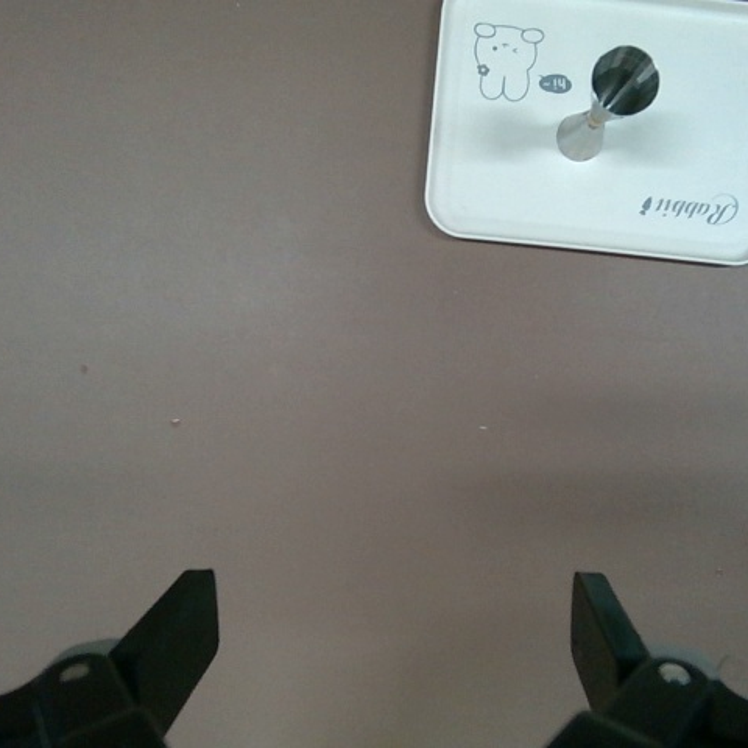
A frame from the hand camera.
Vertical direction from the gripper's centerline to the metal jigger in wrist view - up
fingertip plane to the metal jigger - 26.5 cm
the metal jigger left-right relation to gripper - right
